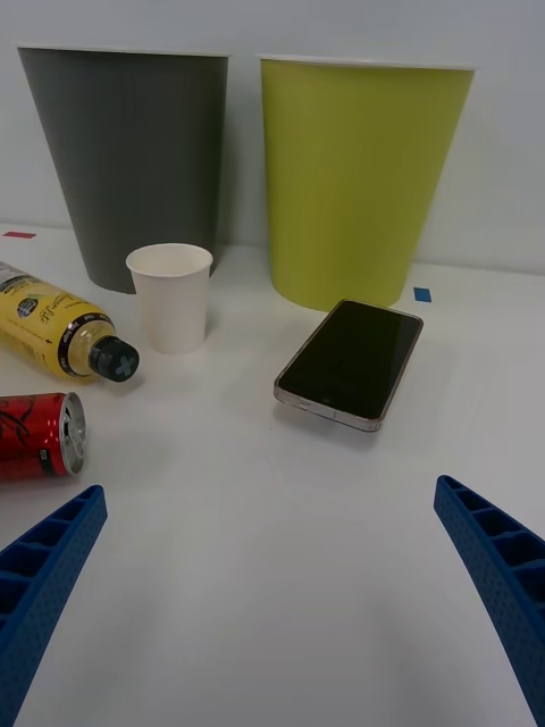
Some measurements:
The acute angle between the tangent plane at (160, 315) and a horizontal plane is 80°.
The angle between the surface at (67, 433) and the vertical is 8°.
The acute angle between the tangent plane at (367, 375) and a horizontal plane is 1°.
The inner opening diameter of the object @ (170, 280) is 66 millimetres.
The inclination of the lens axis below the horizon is 35°.
